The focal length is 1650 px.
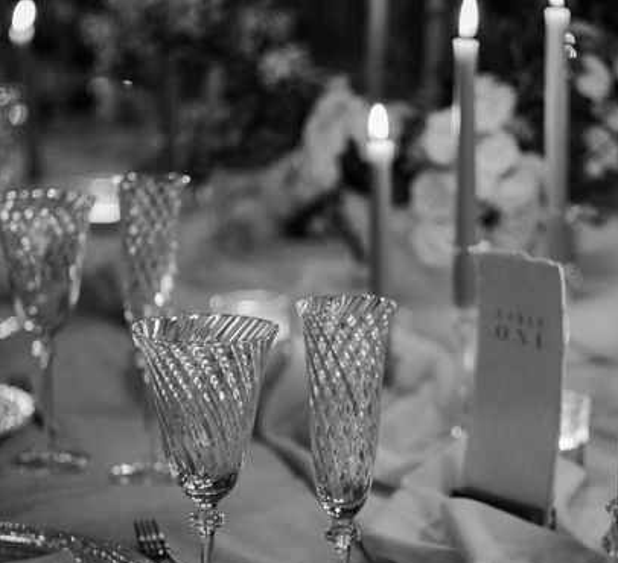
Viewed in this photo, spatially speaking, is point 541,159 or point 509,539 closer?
point 509,539

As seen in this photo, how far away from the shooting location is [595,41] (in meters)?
2.47

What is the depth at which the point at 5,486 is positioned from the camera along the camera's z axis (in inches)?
75.3

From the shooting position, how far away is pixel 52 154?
4202mm

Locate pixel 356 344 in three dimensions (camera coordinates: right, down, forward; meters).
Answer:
(0.04, 0.05, 1.34)

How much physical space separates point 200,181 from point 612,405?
1.15 meters

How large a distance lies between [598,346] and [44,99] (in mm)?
2800

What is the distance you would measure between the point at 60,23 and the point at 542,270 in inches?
128

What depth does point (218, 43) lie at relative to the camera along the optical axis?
314cm

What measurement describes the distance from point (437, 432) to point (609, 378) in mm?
309

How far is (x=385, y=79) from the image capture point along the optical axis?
2.86m

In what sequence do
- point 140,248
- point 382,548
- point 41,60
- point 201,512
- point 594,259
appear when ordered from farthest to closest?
1. point 41,60
2. point 594,259
3. point 140,248
4. point 382,548
5. point 201,512

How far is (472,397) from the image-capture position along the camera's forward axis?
1.75 m

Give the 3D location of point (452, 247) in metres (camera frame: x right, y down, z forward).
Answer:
(0.19, -0.05, 2.16)

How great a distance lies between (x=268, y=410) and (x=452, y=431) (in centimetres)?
29

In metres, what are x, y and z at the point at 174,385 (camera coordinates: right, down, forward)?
(-0.11, 0.08, 1.34)

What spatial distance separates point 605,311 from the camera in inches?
93.9

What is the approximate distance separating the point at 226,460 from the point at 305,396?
2.78 ft

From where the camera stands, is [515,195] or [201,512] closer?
[201,512]

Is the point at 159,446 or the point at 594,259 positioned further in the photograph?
the point at 594,259

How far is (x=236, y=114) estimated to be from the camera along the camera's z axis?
3095mm

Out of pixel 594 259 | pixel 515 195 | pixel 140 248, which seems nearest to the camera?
pixel 140 248

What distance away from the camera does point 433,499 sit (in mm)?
1722
